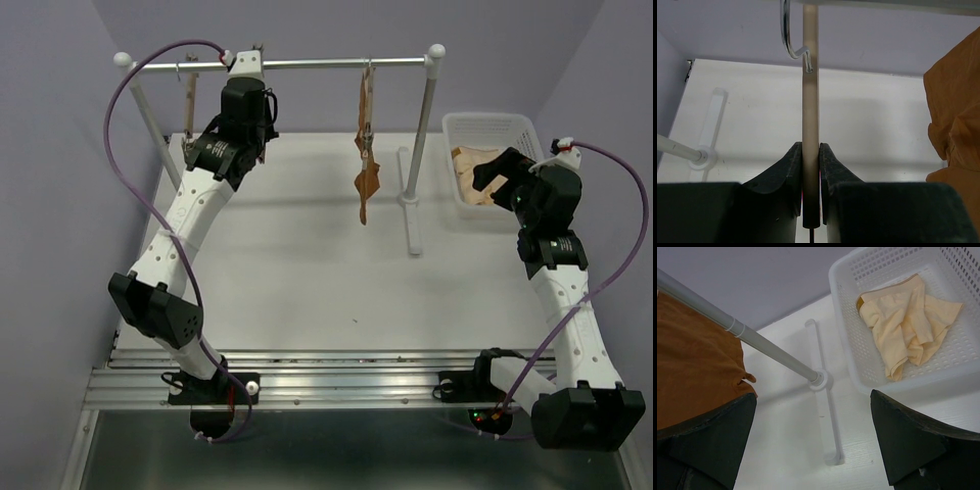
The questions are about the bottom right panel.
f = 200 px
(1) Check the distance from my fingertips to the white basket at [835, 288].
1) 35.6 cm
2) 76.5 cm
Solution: 1
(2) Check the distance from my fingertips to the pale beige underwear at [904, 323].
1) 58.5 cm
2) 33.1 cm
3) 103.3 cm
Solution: 2
